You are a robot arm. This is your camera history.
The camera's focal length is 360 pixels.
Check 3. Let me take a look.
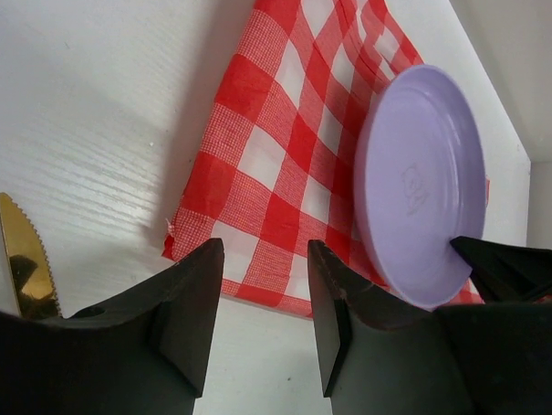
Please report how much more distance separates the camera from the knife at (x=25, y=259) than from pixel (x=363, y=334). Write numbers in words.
Nine centimetres.
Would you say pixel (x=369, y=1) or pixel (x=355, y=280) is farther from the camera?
Pixel (x=369, y=1).
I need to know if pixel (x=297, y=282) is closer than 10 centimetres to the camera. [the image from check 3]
No.
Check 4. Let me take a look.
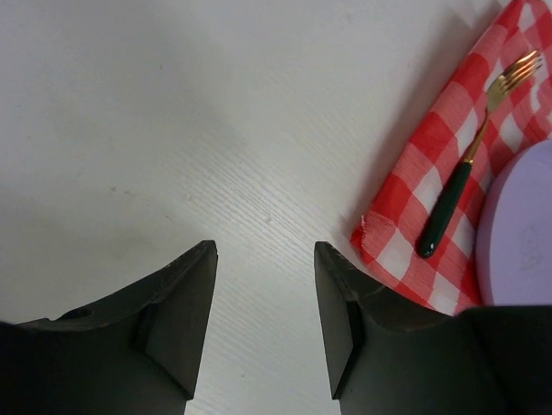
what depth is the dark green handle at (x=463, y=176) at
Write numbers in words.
Twenty-six centimetres.
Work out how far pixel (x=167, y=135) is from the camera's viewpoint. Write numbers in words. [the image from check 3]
Nineteen centimetres.
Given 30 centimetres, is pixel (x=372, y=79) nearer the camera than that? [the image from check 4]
Yes.
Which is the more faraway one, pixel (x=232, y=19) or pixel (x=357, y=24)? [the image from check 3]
Pixel (x=357, y=24).
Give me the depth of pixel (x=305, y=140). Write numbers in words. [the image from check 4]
Twenty-three centimetres.
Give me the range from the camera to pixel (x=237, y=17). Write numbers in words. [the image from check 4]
Twenty-one centimetres.
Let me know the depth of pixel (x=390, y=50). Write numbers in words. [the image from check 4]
Twenty-seven centimetres.
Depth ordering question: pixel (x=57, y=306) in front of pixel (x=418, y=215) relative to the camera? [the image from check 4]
Yes.
